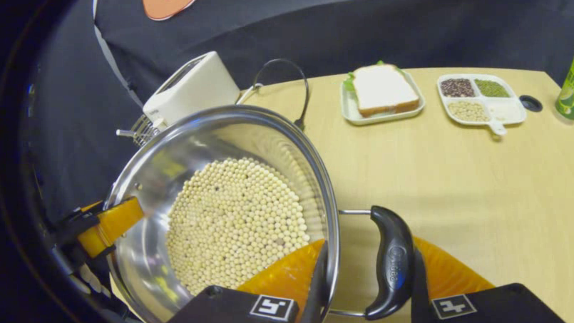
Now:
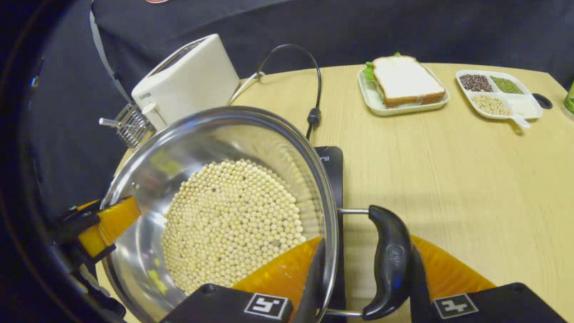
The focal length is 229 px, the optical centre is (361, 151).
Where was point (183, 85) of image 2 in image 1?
[189, 98]
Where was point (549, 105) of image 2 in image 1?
[539, 108]
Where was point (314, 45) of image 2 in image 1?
[307, 56]
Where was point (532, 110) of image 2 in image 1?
[515, 115]
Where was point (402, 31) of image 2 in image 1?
[392, 36]
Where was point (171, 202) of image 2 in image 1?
[174, 202]
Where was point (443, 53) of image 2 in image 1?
[436, 56]
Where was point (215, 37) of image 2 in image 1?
[214, 54]
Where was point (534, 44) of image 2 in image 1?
[531, 42]
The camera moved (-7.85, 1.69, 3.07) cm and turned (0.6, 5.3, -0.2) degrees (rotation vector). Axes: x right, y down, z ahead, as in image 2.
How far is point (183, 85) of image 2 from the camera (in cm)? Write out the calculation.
Match in image 1: (189, 98)
Lens distortion: too large to triangulate
Estimated depth ≈ 28.0 cm
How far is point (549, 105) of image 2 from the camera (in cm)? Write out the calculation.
Match in image 1: (539, 108)
Lens distortion: too large to triangulate
Estimated depth ≈ 37.1 cm
